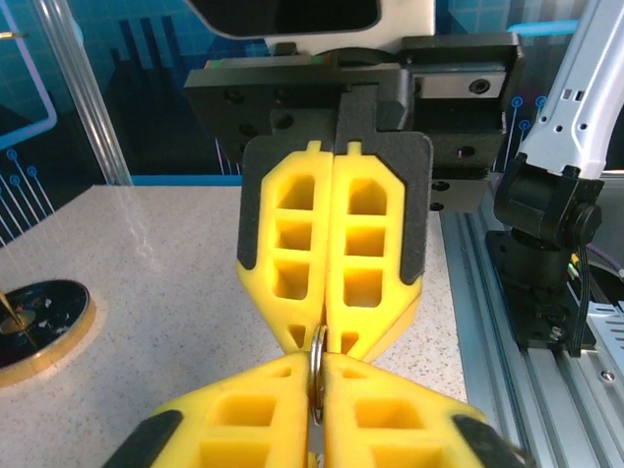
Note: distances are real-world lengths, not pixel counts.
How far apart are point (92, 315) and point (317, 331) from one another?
1.495 ft

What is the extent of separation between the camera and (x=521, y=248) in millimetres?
407

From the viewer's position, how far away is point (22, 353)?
1.304 feet

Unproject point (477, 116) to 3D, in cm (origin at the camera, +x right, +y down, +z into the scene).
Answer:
(5.4, -3.8, 12.4)

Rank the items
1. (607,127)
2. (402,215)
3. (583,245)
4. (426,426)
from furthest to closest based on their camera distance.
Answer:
(583,245) → (607,127) → (402,215) → (426,426)

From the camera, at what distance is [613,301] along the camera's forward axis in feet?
1.358

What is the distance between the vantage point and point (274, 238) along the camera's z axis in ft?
0.344

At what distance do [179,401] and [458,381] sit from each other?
0.336 metres

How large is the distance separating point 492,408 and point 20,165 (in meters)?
0.786

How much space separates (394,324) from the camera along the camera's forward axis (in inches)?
3.82

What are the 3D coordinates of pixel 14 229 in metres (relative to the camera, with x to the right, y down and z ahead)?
(-0.512, -0.008, 0.651)

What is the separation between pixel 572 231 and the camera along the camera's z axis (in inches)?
13.77

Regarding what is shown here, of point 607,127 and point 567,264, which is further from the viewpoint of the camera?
point 567,264

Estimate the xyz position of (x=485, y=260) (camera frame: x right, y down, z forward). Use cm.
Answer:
(22.3, 3.3, 49.0)

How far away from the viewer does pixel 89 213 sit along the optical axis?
0.705 meters

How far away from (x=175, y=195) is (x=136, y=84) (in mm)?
236

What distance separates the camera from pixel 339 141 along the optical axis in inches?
4.07

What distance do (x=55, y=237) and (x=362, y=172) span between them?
27.60 inches

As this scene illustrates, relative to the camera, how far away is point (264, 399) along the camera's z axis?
71 mm

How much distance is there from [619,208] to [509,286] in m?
0.280

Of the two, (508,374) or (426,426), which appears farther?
(508,374)

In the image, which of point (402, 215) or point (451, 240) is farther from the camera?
point (451, 240)

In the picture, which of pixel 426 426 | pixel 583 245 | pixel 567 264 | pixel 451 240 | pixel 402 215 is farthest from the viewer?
pixel 451 240
